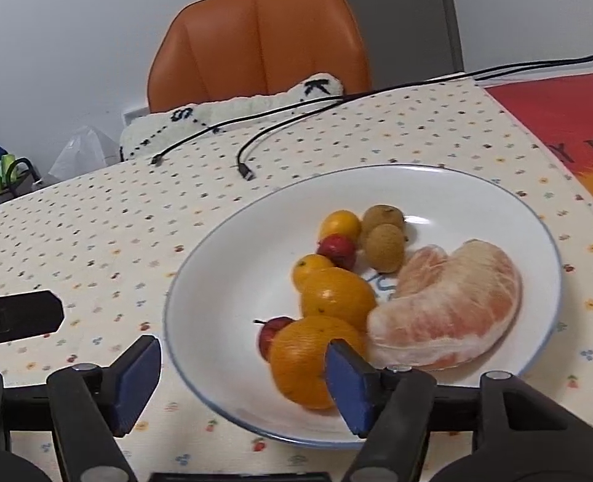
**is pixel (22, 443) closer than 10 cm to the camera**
Nope.

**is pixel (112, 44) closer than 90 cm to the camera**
Nope.

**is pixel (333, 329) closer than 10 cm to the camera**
Nope.

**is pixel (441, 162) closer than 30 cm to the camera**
Nope.

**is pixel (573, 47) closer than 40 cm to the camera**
Nope.

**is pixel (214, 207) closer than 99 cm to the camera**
Yep.

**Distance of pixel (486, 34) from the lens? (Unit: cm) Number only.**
136.8

